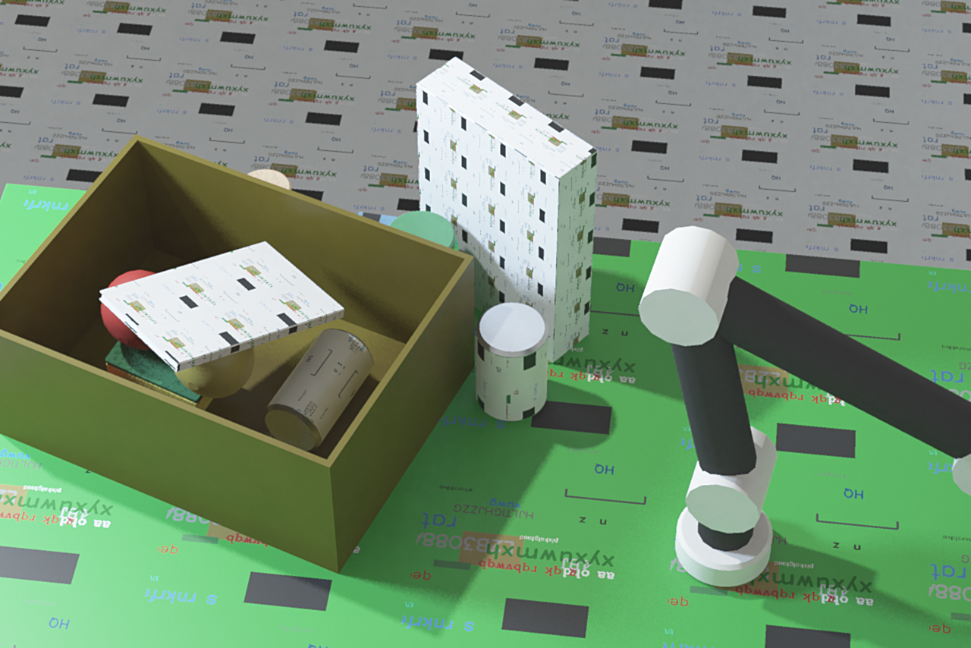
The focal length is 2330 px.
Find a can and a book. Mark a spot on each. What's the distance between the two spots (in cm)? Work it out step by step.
Can: at (511, 361), depth ≈ 234.7 cm
Book: at (221, 306), depth ≈ 232.2 cm
Offset in the image plane ≈ 29.5 cm
Depth offset = 234.7 − 232.2 = 2.5 cm
Total distance = √(offset in the image plane² + depth offset²) = √(29.5² + 2.5²) = 29.6 cm
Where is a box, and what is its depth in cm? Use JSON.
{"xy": [510, 196], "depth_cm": 235.1}
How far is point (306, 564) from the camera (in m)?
2.30
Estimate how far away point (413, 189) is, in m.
3.91
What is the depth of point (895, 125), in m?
4.01
